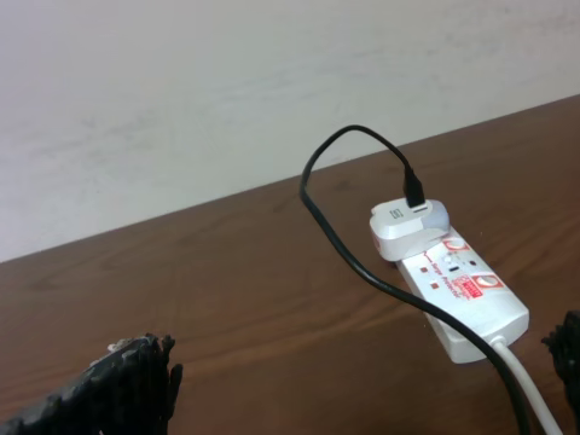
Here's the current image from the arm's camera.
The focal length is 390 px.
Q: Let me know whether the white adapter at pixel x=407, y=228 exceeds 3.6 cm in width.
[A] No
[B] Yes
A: B
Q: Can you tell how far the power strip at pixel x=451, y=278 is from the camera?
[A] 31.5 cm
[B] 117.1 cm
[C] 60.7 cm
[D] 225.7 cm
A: A
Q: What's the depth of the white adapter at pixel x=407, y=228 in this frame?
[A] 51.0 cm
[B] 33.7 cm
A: B
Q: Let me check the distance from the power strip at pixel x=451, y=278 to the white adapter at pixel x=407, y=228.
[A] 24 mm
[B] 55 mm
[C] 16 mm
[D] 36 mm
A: B
